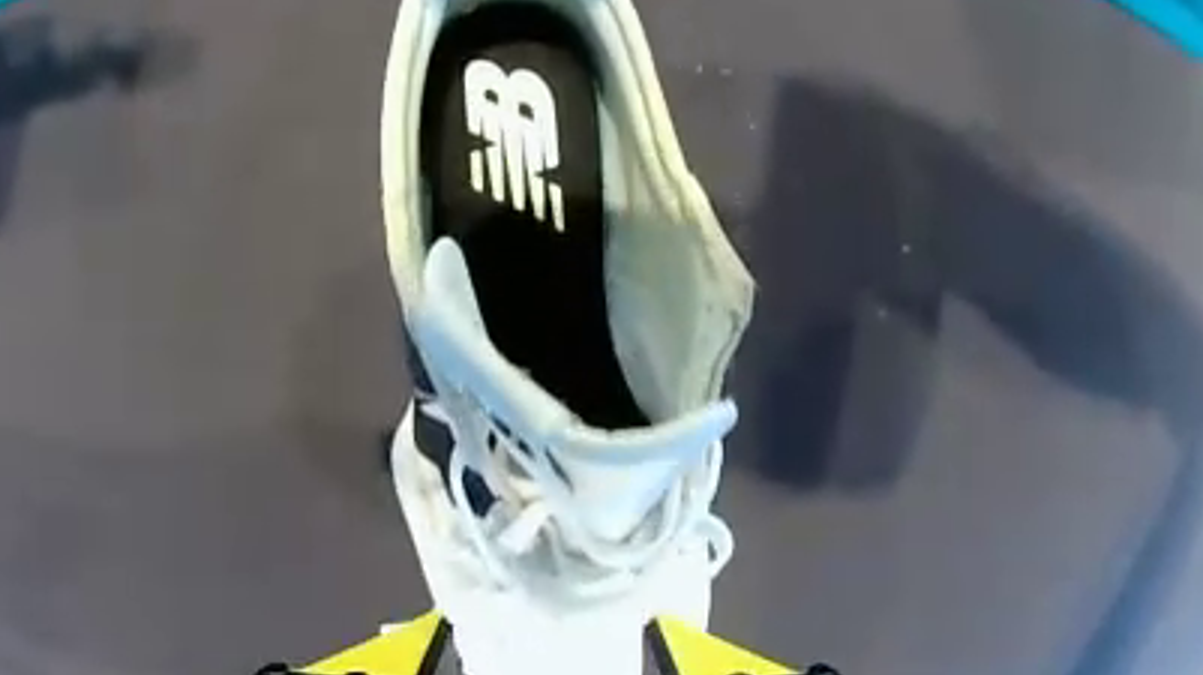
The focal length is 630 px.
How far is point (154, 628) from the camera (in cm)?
24.0
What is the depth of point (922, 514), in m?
0.267
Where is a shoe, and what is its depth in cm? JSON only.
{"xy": [574, 286], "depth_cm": 20.5}
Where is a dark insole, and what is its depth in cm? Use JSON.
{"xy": [514, 145], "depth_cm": 19.6}
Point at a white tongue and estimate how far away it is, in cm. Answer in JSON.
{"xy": [445, 331], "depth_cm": 13.4}
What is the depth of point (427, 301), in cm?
13.4
